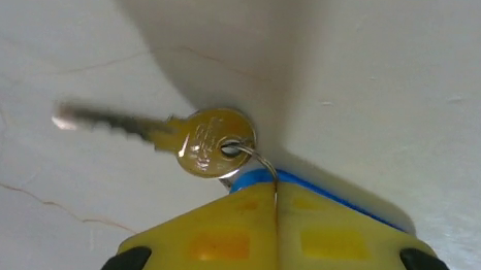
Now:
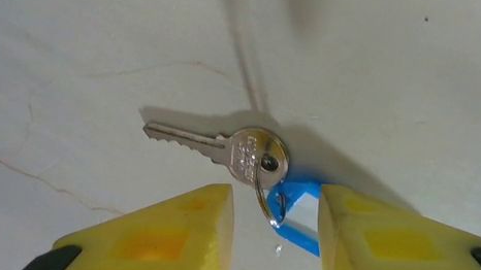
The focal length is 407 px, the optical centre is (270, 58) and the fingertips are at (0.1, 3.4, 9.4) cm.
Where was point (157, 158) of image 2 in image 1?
[148, 161]
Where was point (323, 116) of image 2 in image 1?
[336, 102]
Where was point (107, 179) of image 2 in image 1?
[96, 188]
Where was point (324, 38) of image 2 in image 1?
[331, 8]
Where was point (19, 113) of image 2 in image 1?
out of view
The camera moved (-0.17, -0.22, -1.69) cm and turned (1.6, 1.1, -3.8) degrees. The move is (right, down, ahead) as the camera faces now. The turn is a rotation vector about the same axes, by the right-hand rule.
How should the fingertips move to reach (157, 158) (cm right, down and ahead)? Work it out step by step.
Same point in image 1: (148, 161)
Lens distortion: small
Corrected for the turn = (148, 161) rotated by (-1.6, -1.1, 3.8) degrees = (131, 165)
Disparity in x = 131 − 157 = -26 px
Pixels from centre = 131 − 270 = -139 px
Depth = (focal length × move right − pixels from centre × move ahead) ÷ disparity = (407 × (-0.17) − (-139) × (-1.69)) ÷ (-26) = (-69.19 − 234.91) ÷ (-26) = -304.1 ÷ (-26) = 11.7 cm
Right of the camera = (x − centre x) × depth ÷ focal length = (157 − 270) × 11.7 ÷ 407 = -3.2 cm
Down from the camera = (y − centre y) × depth ÷ focal length = (158 − 58) × 11.7 ÷ 407 = 2.9 cm
Offset = (right, down, depth) − fingertips = (-3.2, 2.9, 11.7) − (0.1, 3.4, 9.4) = (-3.3, -0.5, 2.3) cm
Between the fingers? no
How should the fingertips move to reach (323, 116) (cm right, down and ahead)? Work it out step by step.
Same point in image 1: (336, 102)
Lens distortion: small
Corrected for the turn = (336, 102) rotated by (-1.6, -1.1, 3.8) degrees = (325, 117)
Disparity in x = 325 − 323 = 2 px, too small to triangulate
Estimated depth ≈ 9.9 cm
Right of the camera = (x − centre x) × depth ÷ focal length = (323 − 270) × 9.9 ÷ 407 = 1.3 cm
Down from the camera = (y − centre y) × depth ÷ focal length = (116 − 58) × 9.9 ÷ 407 = 1.4 cm
Offset = (right, down, depth) − fingertips = (1.3, 1.4, 9.9) − (0.1, 3.4, 9.4) = (1.2, -2.0, 0.5) cm
Between the fingers? maybe
